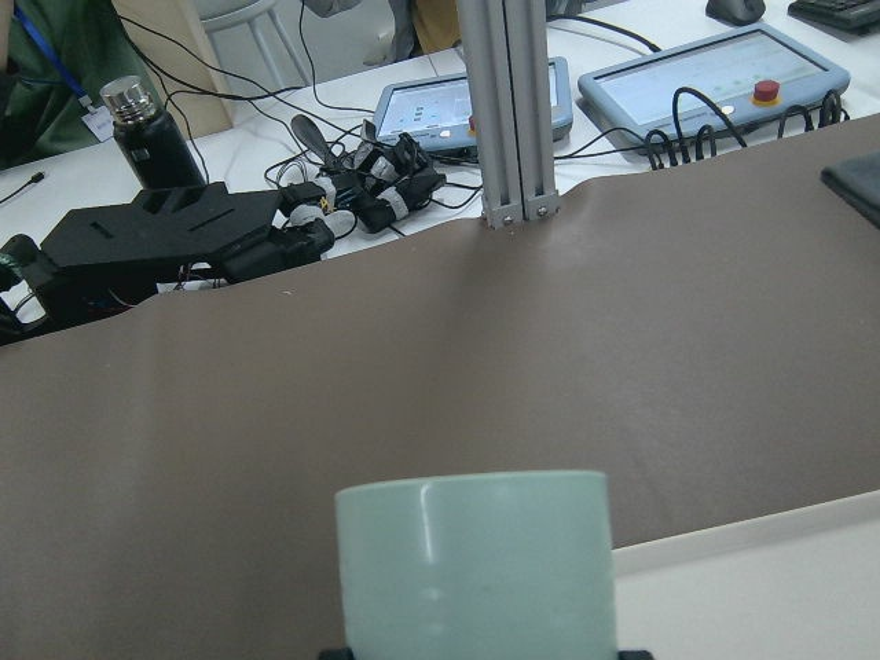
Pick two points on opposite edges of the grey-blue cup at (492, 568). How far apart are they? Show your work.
True size ≈ 5.7 cm
Edges: (341, 575), (611, 563)
Apparent size = √((611 − 341)² + (575 − 563)²) = 270 px
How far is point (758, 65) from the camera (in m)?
0.874
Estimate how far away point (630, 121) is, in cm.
82.6
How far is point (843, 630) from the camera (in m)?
0.317
